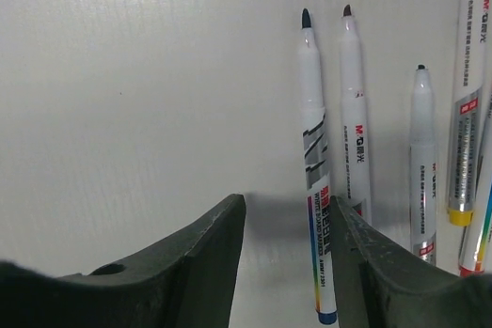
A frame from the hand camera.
Measured at the fingertips, my distance to the blue cap is 57 mm.
